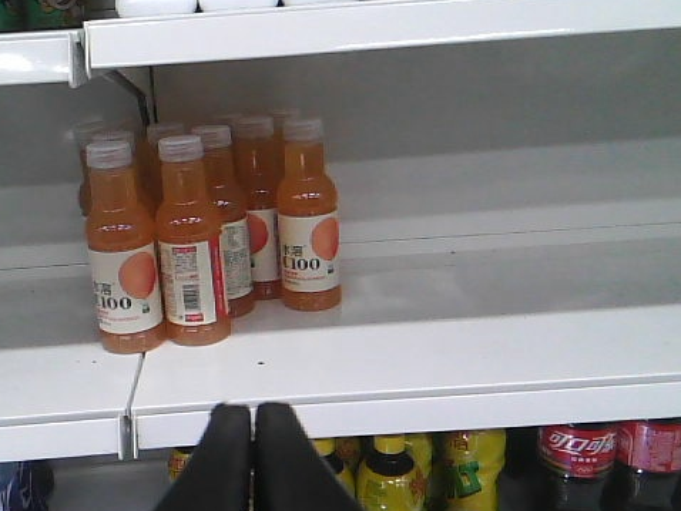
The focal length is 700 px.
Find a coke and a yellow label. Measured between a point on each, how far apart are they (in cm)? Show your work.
Coke: pixel (574, 451), depth ≈ 74.9 cm
Yellow label: pixel (473, 451), depth ≈ 75.3 cm
Difference across the image ≈ 10.5 cm
Depth difference = 75.3 - 74.9 = 0.4 cm
Total distance = sqrt(difference across the image^2 + depth difference^2) = sqrt(10.5^2 + 0.4^2) = 10.5 cm
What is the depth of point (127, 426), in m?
0.582
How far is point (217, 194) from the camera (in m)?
0.678
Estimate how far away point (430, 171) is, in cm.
85.8
